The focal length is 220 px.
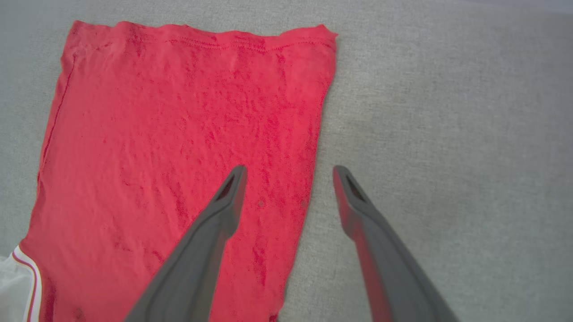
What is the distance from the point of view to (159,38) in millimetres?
243

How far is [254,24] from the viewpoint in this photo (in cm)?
23.0

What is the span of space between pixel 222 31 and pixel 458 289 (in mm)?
336

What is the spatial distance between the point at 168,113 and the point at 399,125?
0.230 meters

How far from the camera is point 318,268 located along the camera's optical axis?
0.648 ft

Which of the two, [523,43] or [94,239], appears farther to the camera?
[94,239]

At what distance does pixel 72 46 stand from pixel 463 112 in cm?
44.9

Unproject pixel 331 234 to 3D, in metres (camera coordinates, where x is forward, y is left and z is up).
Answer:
(0.197, -0.041, -0.068)

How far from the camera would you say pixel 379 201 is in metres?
0.193

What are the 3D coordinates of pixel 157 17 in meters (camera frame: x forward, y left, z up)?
(0.249, 0.151, 0.167)

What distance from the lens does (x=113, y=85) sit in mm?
244

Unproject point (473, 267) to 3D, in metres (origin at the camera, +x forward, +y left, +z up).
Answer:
(0.181, -0.162, -0.094)

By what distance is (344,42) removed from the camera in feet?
0.698

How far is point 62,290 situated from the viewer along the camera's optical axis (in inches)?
9.94

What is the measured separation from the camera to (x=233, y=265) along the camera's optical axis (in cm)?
20.9

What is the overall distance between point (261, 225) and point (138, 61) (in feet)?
0.751

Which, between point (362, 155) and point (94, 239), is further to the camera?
point (94, 239)

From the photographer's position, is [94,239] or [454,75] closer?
[454,75]

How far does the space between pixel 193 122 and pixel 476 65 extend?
0.278 metres

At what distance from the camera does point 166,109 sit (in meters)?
0.230

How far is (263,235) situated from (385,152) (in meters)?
0.135
